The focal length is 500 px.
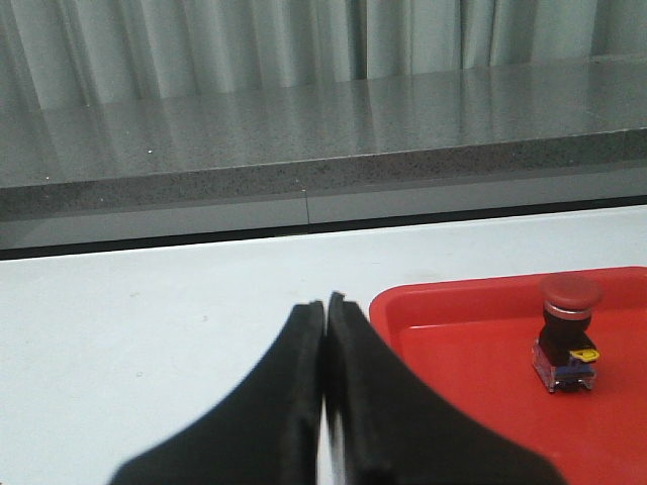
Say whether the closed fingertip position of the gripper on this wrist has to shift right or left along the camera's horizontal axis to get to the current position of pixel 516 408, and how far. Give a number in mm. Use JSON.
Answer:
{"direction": "right", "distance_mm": 131}

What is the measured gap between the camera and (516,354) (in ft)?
1.28

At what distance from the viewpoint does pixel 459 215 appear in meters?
0.62

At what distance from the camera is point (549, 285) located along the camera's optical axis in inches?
13.38

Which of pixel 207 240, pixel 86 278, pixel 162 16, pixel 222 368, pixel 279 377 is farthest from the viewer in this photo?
pixel 162 16

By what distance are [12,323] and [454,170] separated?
49.7 cm

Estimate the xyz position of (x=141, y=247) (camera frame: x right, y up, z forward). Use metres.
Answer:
(-0.231, -0.031, 0.633)

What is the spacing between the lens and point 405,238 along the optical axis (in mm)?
593

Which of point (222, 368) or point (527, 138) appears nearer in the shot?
point (222, 368)

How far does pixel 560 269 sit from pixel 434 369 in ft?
0.69

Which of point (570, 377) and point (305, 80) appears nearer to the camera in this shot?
point (570, 377)

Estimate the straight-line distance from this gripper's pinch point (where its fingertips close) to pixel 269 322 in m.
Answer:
0.36

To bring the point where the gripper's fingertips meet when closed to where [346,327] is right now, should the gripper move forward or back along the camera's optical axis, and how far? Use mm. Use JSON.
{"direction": "back", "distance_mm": 19}

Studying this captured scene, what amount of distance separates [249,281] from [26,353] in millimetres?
210

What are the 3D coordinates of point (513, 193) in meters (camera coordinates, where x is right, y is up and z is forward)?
(0.228, 0.035, 0.604)

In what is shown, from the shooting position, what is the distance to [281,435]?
0.06 meters

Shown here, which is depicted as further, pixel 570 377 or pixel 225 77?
pixel 225 77

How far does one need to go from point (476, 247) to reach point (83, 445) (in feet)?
1.38

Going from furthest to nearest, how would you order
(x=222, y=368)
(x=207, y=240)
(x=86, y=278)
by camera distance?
(x=207, y=240) > (x=86, y=278) > (x=222, y=368)

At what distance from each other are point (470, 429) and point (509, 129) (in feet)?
2.04

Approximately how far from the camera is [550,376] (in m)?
0.34

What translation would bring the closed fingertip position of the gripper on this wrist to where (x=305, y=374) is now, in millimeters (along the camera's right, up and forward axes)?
(-3, 9, -36)

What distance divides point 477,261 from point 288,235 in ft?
0.76

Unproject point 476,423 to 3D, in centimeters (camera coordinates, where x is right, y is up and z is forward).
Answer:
(1.9, -2.6, 6.4)

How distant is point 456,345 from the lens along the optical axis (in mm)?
407

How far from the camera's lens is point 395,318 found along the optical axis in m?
0.43

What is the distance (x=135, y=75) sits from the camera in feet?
3.65
